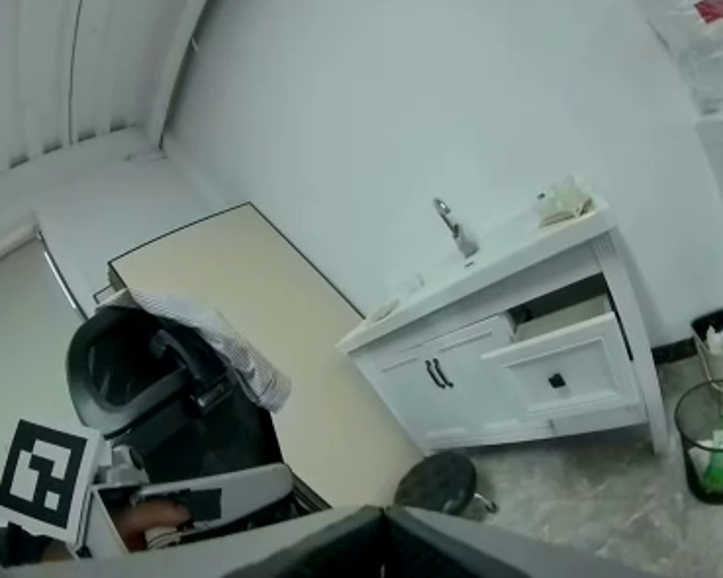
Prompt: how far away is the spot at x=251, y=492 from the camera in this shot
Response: 155mm

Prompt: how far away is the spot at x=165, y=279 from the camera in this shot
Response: 1300mm

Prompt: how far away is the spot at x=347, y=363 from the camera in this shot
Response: 1459mm

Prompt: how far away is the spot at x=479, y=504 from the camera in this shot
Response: 853mm

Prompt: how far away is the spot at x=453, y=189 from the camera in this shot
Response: 1155mm

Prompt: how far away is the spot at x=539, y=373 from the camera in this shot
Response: 540mm

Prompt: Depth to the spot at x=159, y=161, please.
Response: 2004mm

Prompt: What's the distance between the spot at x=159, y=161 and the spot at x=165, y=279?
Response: 1290mm

